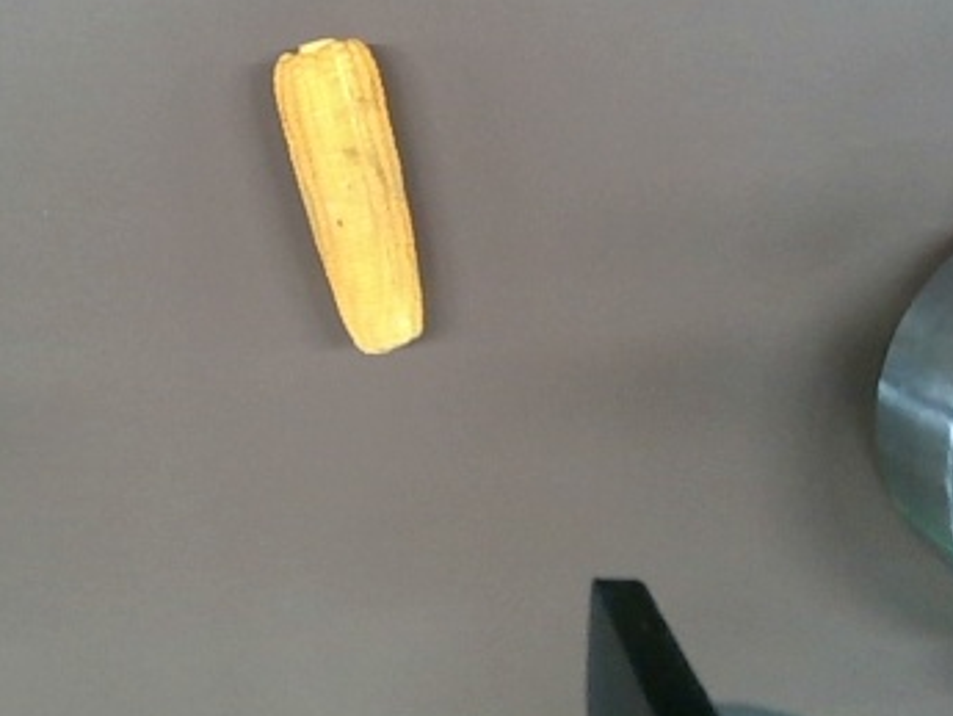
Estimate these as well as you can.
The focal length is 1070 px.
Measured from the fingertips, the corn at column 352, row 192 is 36 cm away.
